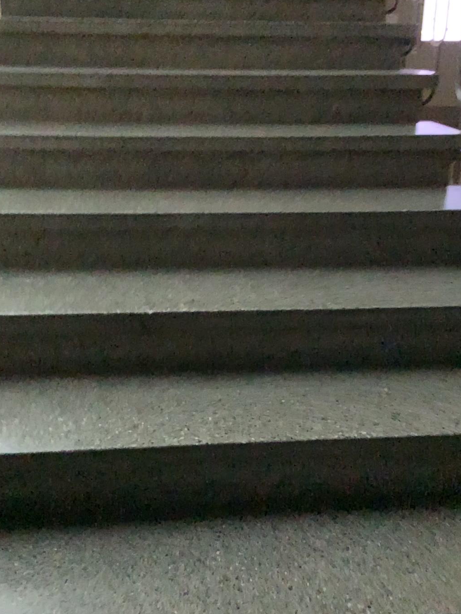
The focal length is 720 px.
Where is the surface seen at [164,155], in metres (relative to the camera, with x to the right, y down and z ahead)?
(-0.20, -0.45, 2.13)

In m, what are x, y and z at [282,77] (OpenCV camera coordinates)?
(0.18, -0.79, 2.45)

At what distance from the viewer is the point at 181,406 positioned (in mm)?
1547

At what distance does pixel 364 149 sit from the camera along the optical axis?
85.7 inches

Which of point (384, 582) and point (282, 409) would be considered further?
point (282, 409)

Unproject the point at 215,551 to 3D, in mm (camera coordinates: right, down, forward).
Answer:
(-29, 452, 1353)

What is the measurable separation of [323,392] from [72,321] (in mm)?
590

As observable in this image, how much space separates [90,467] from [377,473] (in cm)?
59

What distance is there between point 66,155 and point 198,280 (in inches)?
24.5

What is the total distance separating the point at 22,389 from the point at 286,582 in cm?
71

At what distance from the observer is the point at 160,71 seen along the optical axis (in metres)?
2.45

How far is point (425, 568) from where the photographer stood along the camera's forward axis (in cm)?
132

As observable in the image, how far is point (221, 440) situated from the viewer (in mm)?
1439

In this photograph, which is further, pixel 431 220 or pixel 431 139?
pixel 431 139

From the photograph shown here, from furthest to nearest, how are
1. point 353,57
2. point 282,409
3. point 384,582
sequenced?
1. point 353,57
2. point 282,409
3. point 384,582

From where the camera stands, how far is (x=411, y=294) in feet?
5.77

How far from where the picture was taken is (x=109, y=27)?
2.73 m

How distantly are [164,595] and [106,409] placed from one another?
421 millimetres

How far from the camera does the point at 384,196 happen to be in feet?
6.98

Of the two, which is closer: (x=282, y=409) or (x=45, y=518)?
(x=45, y=518)

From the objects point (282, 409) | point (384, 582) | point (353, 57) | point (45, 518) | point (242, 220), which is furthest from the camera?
point (353, 57)

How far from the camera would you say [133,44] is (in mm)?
2630

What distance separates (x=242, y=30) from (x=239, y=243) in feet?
3.98
